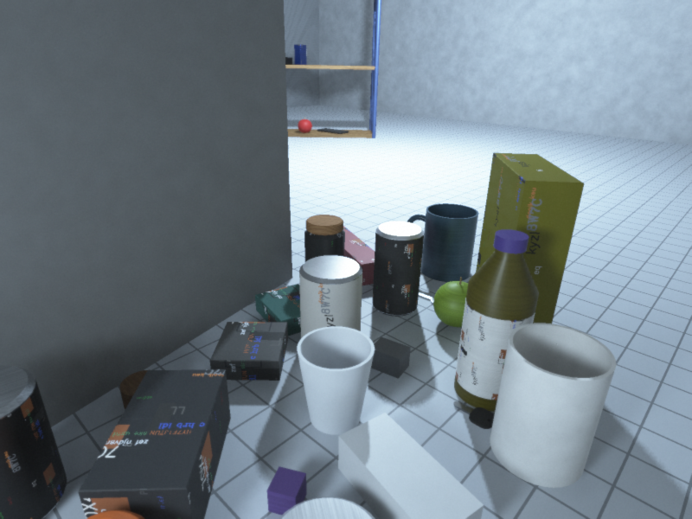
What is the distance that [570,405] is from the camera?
1.153 feet

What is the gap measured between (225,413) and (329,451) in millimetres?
105

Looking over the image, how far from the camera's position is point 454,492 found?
1.105 feet

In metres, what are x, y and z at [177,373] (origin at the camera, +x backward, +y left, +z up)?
(-0.423, 0.157, -0.106)

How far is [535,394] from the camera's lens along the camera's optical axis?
1.184 ft

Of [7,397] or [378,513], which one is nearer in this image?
[7,397]

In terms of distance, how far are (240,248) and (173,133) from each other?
185 millimetres

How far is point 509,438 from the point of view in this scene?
1.291 ft

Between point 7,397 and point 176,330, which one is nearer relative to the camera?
point 7,397

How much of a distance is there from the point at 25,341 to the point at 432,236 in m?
0.549

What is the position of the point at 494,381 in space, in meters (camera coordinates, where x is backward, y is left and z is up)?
(-0.455, -0.149, -0.122)

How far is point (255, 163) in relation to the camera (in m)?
0.611

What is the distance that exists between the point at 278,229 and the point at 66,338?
32.6 cm

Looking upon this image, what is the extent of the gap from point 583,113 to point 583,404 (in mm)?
2485

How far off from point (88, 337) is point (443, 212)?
1.842 feet

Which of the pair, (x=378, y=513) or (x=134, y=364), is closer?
(x=378, y=513)

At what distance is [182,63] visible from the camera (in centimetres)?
47.9

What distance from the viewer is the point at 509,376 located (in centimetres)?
38.4

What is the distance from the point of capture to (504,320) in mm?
427

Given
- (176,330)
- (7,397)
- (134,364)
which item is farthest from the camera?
(176,330)

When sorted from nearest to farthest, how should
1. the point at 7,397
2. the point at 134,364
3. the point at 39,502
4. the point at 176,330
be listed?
the point at 7,397, the point at 39,502, the point at 134,364, the point at 176,330

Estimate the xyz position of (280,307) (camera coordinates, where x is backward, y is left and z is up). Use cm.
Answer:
(-60.8, 8.8, -6.4)

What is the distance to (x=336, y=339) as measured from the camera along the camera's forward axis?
1.512 ft
